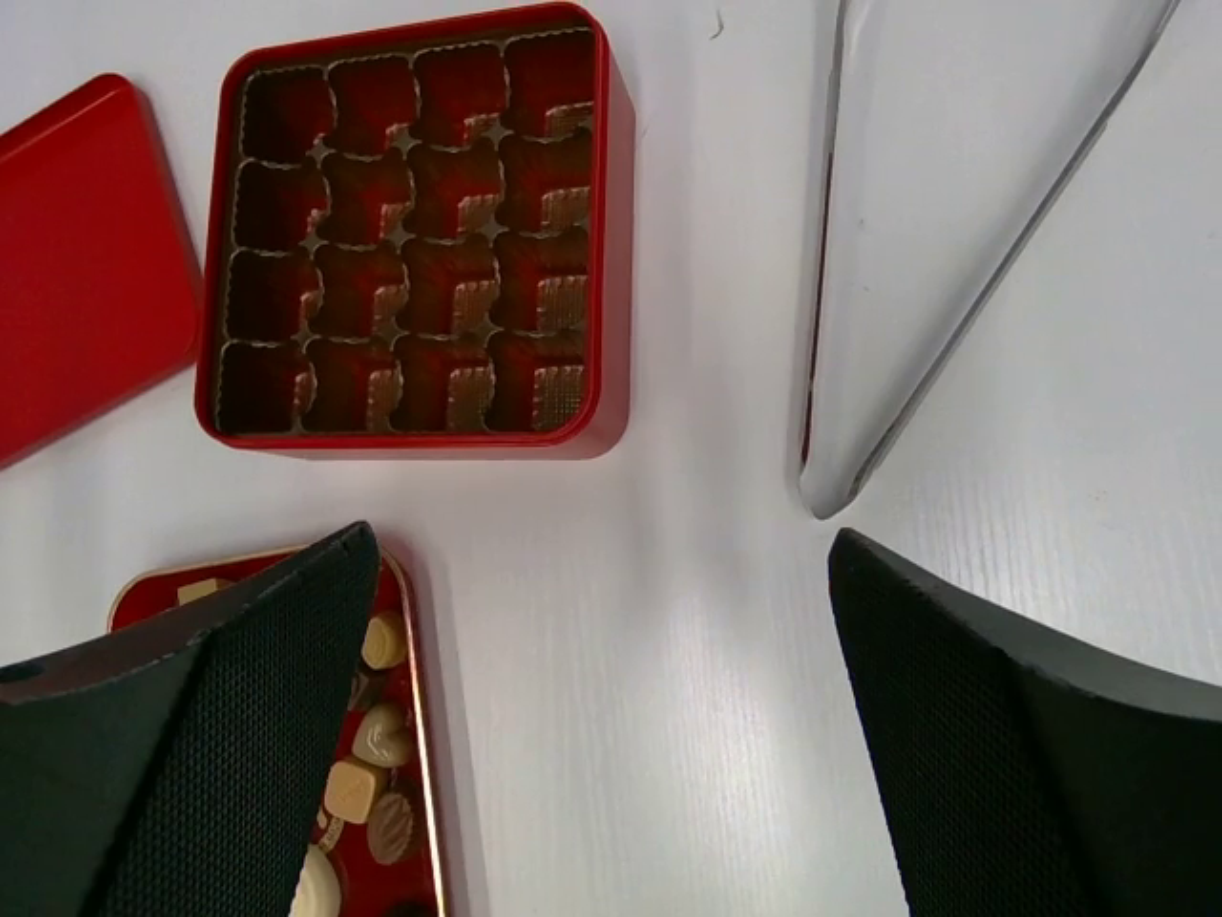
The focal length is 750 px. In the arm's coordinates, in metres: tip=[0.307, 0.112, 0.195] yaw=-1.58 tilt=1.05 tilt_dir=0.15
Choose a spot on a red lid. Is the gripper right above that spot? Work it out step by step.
Red lid: pixel (100, 272)
Where the gripper would land: (713, 561)
Offset right in the image ≈ -0.335 m
Offset up in the image ≈ 0.156 m
Image right, in the arm's axes = (cos(yaw), sin(yaw)) = (cos(-1.58), sin(-1.58)) = (-0.009, -1.000)
Image up, in the arm's axes = (-sin(yaw), cos(yaw)) = (1.000, -0.009)
Move = offset right × image right + offset up × image up = -0.335 × (-0.009, -1.000) + 0.156 × (1.000, -0.009) = (0.159, 0.334) m
New position = tip + move = (0.307, 0.112) + (0.159, 0.334) = (0.466, 0.446) m
Distance to move = √(0.159² + 0.334²) = 0.370 m
Lined up (within 0.02 m)? 0.370 ≥ 0.02, so no
